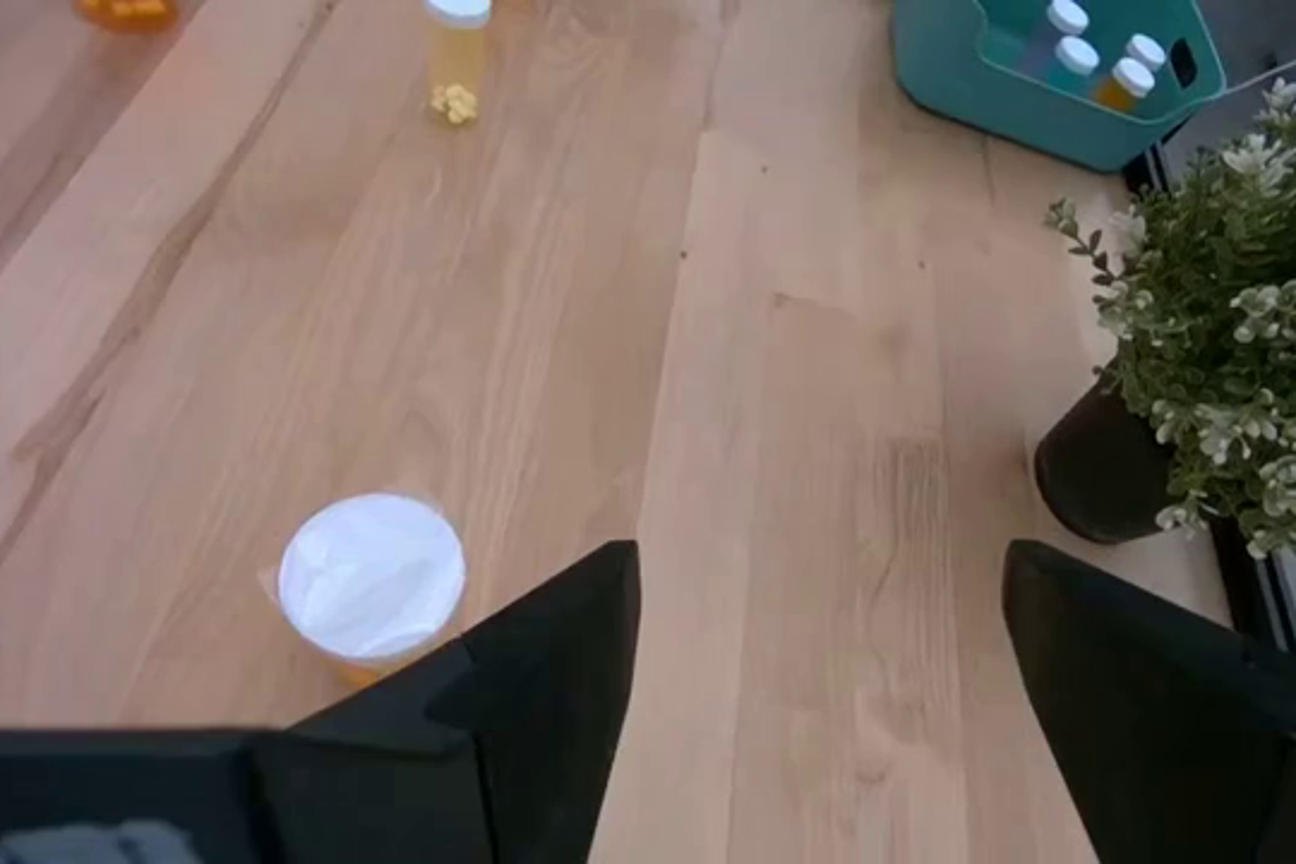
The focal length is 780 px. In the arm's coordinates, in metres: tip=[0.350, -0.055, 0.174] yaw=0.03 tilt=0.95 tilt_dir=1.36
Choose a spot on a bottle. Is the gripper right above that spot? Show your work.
Bottle: pixel (457, 68)
Spot straight below the gripper: (603, 766)
Error right in the picture: about -0.100 m
Error up in the picture: about 0.278 m
Picture right, in the arm's axes = (cos(yaw), sin(yaw)) = (cos(0.03), sin(0.03)) = (1.000, 0.030)
Picture up, in the arm's axes = (-sin(yaw), cos(yaw)) = (-0.030, 1.000)
Move = error right * picture right + error up * picture up = -0.100 * (1.000, 0.030) + 0.278 * (-0.030, 1.000) = (-0.108, 0.275) m
New position = tip + move = (0.350, -0.055) + (-0.108, 0.275) = (0.242, 0.220) m
Length of the move = sqrt((-0.108)^2 + 0.275^2) = 0.295 m
Lined up (within 0.02 m)? 0.295 >= 0.02, so no
